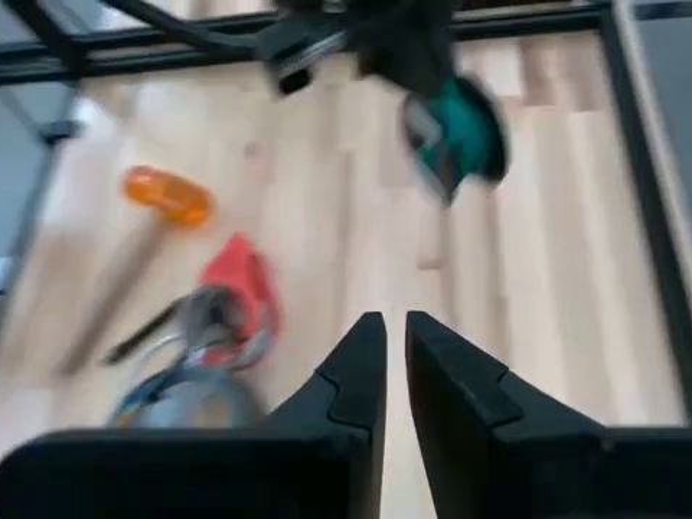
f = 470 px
1. Using depth, how far is the spot at 462,131 from the surface at 49,418?
The distance is about 51.0 cm.
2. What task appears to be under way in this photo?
A gripper appears to be positioned above a wooden work surface, but the exact task is not clear.
3. Along the viewing direction, how far away is the surface at 610,45?
I'd say 56.3 cm.
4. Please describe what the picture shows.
The picture is a blurry view past two dark gripper fingers toward a light wooden surface, with an orange-headed mallet and a cluster of red and grey items on the left and a dark and teal device near the top.
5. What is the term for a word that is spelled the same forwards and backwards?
Such a word is called a palindrome.
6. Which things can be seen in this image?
In view are dark gripper fingers, a wooden surface, a mallet with an orange head, a red object, some grey and blue items, a dark and teal device, and a black frame.
7. Of the surface at 291,142 and the spot at 462,131, which one is farther from the camera?
The surface at 291,142.
